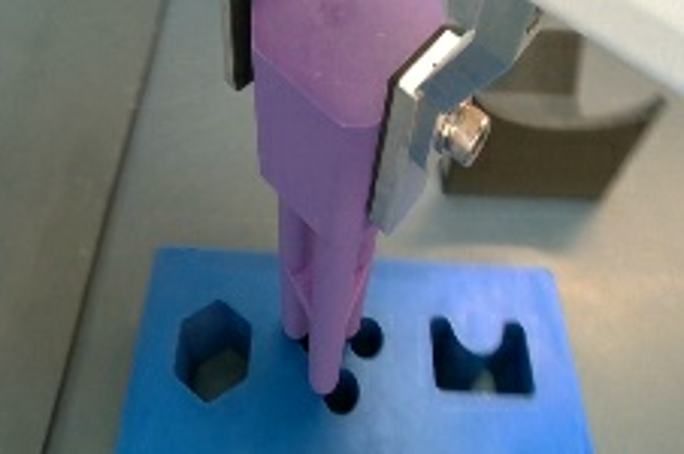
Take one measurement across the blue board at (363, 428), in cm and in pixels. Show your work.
Actual span ≈ 22.6 cm
Edge pixels: (122, 428), (585, 428)
Span in pixels = 585 - 122 = 463 px
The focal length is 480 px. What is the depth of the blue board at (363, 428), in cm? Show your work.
Depth = focal length × actual span / span in pixels = 480 × 22.6 / 463 = 23.4 cm
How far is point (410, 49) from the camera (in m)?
0.126
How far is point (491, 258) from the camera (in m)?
0.327
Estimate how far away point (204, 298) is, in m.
0.262
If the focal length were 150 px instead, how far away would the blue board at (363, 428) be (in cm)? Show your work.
Depth = focal length × actual span / span in pixels = 150 × 22.6 / 463 = 7.3 cm
